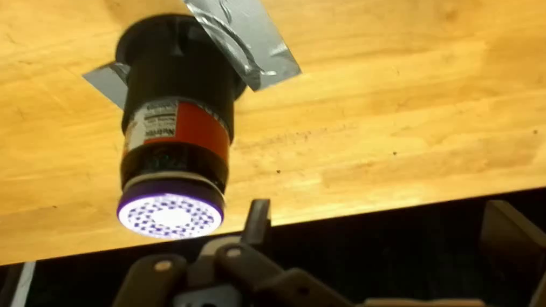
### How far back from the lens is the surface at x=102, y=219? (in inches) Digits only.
22.2

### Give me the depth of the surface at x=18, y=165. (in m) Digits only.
0.450

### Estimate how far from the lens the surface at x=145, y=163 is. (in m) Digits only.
0.252

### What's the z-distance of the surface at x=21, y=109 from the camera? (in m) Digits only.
0.373

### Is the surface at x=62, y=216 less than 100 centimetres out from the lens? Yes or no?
yes

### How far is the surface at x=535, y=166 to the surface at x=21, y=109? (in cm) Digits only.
59.2

